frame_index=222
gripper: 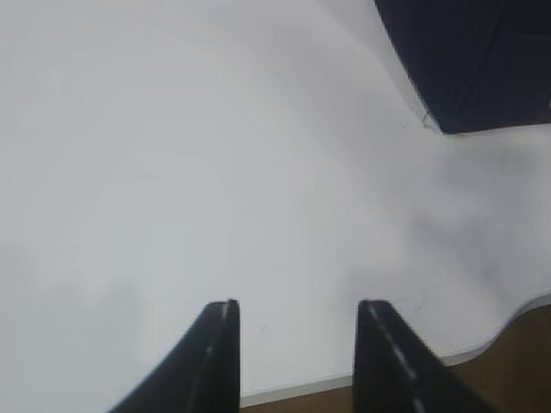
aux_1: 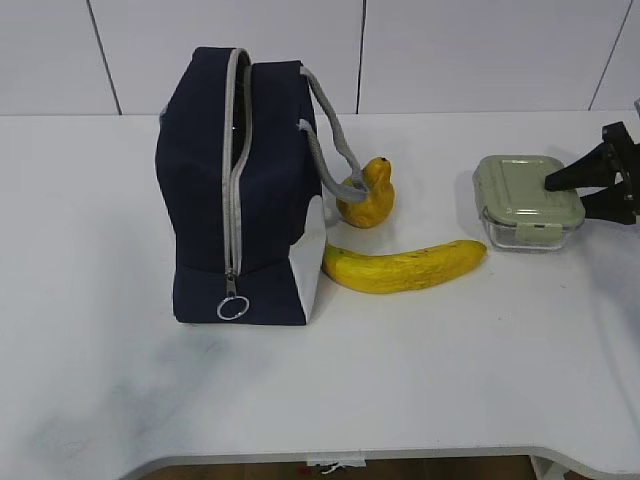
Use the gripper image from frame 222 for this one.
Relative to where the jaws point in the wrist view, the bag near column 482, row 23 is 3.5 centimeters up.
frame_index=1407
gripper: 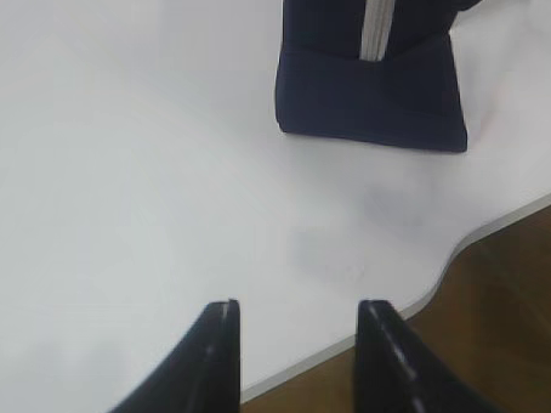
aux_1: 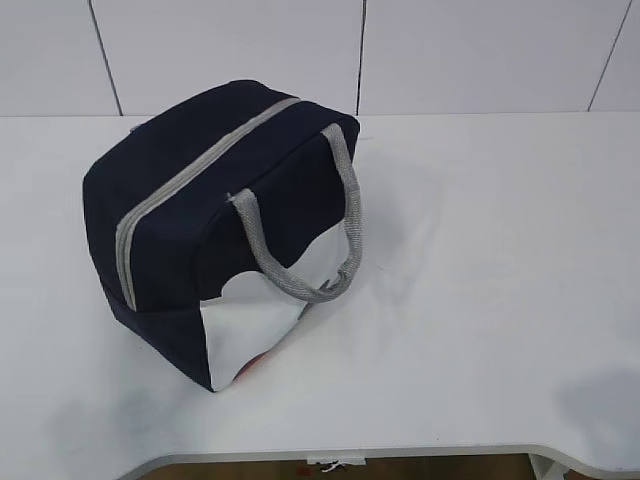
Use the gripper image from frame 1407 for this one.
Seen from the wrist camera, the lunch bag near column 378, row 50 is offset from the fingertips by 5.0 centimeters right.
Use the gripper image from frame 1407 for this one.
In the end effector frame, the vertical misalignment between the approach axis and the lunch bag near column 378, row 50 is 2.4 centimeters up.
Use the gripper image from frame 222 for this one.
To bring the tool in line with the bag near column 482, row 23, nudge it right.
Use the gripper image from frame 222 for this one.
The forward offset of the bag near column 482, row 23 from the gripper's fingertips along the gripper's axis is 30.0 centimeters.
